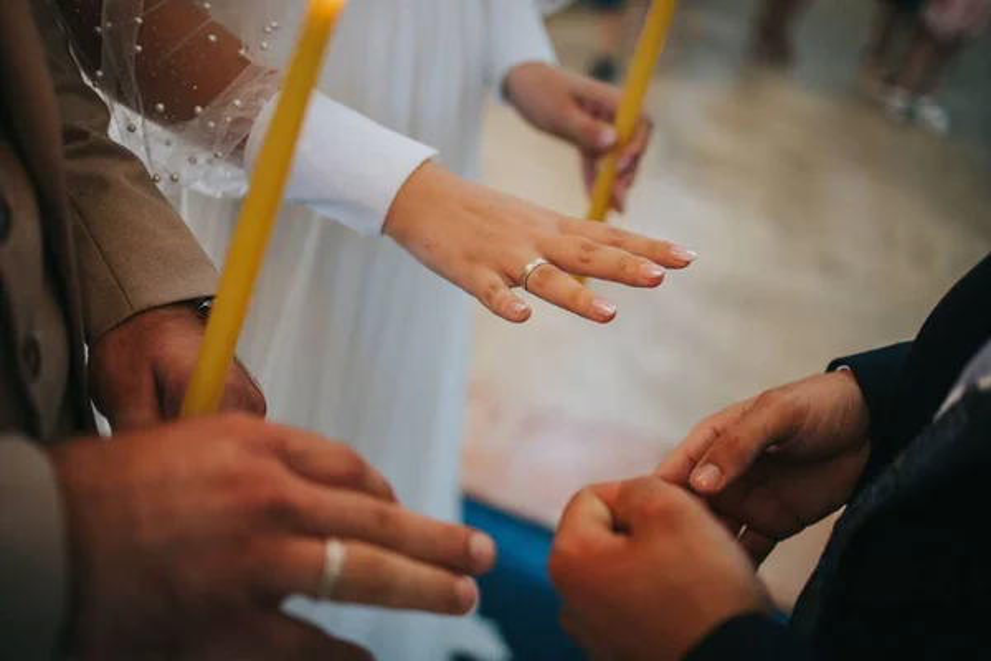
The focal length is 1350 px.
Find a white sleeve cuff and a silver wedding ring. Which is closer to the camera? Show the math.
White sleeve cuff: pixel (344, 164), depth ≈ 74.4 cm
Silver wedding ring: pixel (331, 569), depth ≈ 50.0 cm
Depths: 50.0 < 74.4
Answer: silver wedding ring
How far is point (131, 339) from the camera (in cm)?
63.5
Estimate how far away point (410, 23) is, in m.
0.881
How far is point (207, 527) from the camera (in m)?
0.494
